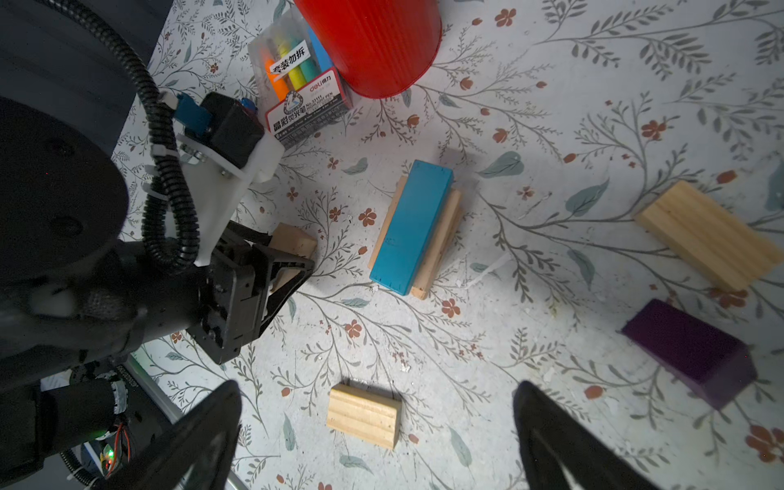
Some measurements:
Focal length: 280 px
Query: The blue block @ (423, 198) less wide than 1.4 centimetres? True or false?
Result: False.
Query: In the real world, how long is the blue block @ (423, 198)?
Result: 8.9 centimetres.
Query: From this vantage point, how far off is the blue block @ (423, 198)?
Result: 19.6 centimetres.
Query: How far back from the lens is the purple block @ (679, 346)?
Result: 15.5 centimetres.
